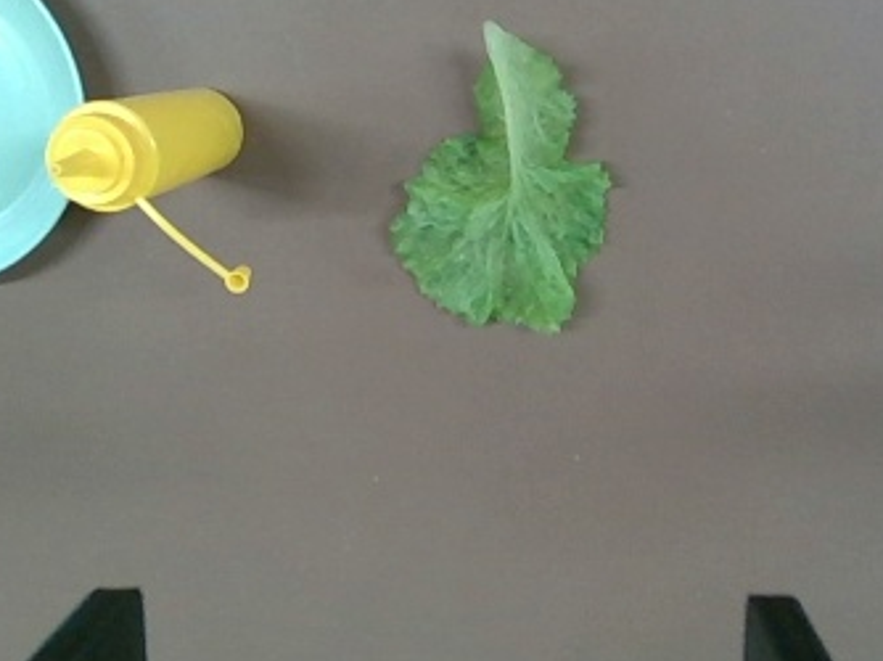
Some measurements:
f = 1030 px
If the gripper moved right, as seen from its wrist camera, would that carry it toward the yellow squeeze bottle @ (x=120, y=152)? no
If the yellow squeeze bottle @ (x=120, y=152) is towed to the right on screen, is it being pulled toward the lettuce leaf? yes
